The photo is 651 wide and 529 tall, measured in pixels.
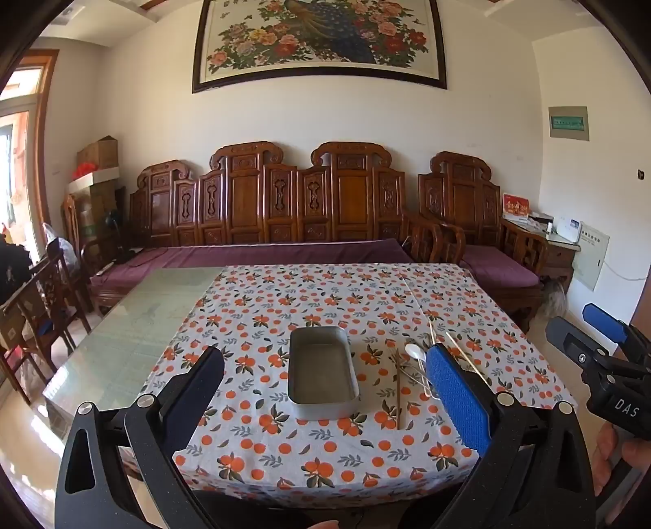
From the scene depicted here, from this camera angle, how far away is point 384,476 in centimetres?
28.6

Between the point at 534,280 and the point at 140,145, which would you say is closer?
the point at 534,280

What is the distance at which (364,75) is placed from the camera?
4.081 ft

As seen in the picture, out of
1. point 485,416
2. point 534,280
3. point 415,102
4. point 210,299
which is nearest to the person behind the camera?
point 485,416

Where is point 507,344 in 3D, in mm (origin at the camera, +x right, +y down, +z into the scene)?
(493, 184, 527)

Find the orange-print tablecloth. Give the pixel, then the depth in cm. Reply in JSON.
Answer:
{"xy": [309, 301], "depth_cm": 74.7}

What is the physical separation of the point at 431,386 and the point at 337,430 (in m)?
0.212

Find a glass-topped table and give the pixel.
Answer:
(134, 326)

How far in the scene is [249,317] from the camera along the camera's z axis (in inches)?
26.51

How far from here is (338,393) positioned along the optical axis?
0.446 m

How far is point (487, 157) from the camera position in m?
1.438

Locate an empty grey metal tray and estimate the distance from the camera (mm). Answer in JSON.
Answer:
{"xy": [324, 368], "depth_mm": 505}

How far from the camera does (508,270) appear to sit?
1139 mm

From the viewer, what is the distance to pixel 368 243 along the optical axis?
154.2cm

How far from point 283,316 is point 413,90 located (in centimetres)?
166.5

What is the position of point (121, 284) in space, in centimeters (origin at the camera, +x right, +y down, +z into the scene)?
(-119.1, 4.3, 110.3)

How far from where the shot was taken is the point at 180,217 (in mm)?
1566

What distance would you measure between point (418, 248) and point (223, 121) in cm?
152.3

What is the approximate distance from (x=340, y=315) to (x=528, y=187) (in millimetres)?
2039

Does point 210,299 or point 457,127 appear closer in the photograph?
point 210,299

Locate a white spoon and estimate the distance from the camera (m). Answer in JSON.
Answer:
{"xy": [414, 351], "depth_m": 0.516}

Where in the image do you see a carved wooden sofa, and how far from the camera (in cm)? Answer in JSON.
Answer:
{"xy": [285, 212], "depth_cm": 156.1}
